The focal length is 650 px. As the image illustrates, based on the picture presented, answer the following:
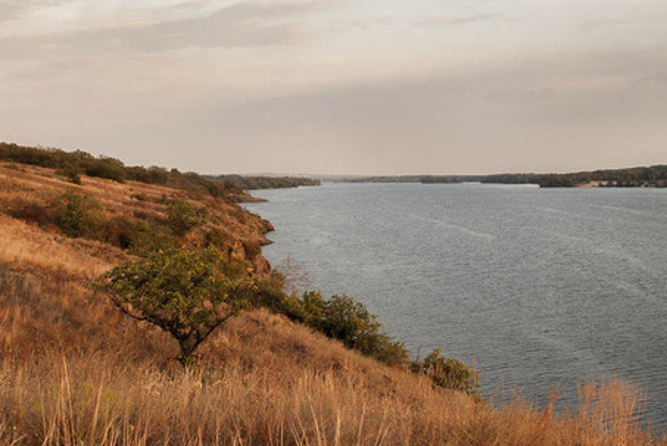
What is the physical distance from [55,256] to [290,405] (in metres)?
20.9

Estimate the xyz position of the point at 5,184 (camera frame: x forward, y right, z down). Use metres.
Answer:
(43.90, -23.12, -2.68)

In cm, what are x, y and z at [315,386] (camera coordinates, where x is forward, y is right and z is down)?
(744, -23, 181)

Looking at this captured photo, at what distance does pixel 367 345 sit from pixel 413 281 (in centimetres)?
2252

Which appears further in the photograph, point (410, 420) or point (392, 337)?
point (392, 337)

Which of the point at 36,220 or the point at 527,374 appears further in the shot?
the point at 36,220

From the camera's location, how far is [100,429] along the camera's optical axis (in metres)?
4.72

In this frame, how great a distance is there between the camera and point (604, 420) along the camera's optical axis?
760 cm

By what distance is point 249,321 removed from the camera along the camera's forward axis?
23.3 m

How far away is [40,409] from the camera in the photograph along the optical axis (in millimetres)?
4824

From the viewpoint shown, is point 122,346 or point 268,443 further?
point 122,346

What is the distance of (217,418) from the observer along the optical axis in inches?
206

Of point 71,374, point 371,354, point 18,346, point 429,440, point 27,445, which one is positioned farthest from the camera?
point 371,354

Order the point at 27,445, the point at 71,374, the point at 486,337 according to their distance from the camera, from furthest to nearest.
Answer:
the point at 486,337
the point at 71,374
the point at 27,445

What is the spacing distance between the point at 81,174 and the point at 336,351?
59590 mm

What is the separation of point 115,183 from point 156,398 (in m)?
75.4

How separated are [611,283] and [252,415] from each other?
148 ft

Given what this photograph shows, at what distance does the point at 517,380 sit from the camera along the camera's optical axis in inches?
1052

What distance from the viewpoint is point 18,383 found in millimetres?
5277

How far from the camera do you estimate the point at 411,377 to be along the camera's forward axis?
67.9ft

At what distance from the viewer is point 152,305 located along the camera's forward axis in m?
14.8

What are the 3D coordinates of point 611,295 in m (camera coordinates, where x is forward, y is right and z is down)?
(42.36, 17.00, 4.34)

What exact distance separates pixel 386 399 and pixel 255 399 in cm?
195
